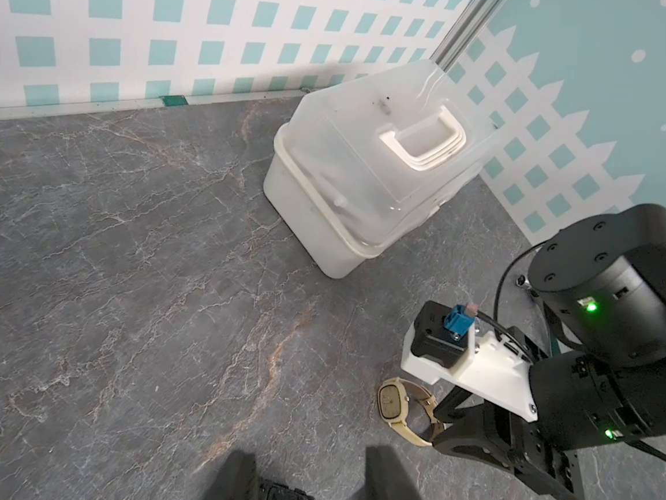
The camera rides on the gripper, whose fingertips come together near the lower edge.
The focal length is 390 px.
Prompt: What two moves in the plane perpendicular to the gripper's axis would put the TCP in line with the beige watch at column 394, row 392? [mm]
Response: right: 85 millimeters, down: 190 millimeters

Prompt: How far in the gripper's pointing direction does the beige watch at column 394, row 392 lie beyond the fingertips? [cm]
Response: 21.1 centimeters

